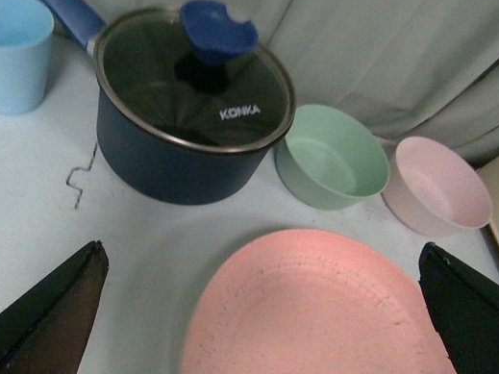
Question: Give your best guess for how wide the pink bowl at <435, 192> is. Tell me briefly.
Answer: 118 mm, roughly.

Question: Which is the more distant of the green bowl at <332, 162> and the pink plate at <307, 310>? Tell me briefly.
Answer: the green bowl

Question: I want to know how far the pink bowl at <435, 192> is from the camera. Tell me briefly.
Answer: I'd say 462 mm.

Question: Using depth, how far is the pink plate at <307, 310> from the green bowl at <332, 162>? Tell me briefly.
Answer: About 181 mm, straight-line.

